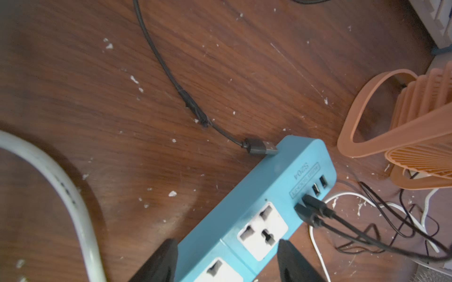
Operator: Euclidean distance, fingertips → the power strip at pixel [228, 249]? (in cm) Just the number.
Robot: 2.0
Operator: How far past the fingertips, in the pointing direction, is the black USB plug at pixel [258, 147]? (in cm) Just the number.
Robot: 5.3
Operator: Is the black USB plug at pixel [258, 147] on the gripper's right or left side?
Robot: right
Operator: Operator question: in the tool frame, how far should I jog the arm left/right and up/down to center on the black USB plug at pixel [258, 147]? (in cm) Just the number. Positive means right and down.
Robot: 2.6, -2.9
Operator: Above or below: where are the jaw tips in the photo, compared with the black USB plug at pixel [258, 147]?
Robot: below
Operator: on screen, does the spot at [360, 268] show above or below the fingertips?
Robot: below
